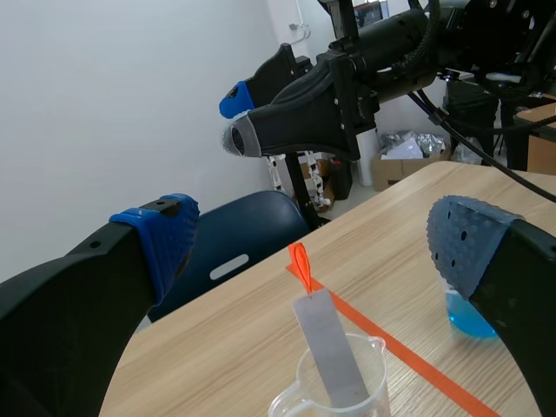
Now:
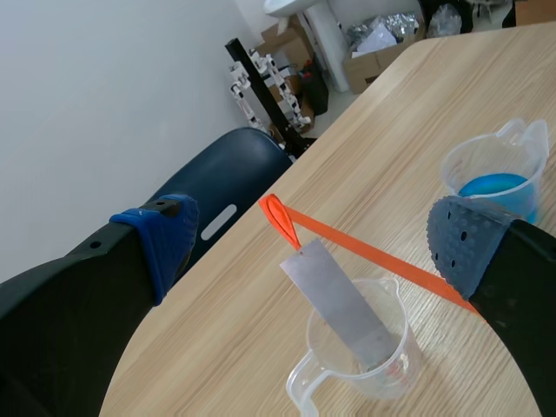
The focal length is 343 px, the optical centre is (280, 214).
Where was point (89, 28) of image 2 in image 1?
[168, 77]
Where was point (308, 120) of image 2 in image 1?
[328, 202]
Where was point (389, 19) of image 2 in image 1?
[420, 136]
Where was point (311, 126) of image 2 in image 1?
[329, 208]
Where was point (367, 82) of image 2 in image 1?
[388, 183]
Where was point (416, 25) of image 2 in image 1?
[443, 147]
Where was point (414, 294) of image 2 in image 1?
[395, 366]
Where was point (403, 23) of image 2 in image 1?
[432, 142]
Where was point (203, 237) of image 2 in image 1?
[211, 276]
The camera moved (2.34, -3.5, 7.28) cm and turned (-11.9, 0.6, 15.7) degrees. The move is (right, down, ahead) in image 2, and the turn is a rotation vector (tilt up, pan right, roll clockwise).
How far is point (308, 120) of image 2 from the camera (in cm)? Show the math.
Same point in image 1: (328, 202)
Lens distortion: small
Corrected for the turn = (328, 202) rotated by (11.9, -0.6, -15.7) degrees = (311, 117)
Parallax in x = 311 - 308 = 3 px, too small to triangulate
Depth ≈ 224.7 cm
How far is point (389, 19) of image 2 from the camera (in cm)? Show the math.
Same point in image 1: (420, 136)
Lens distortion: small
Corrected for the turn = (420, 136) rotated by (11.9, -0.6, -15.7) degrees = (389, 19)
Parallax in x = 389 - 389 = 0 px, too small to triangulate
Depth ≈ 224.7 cm
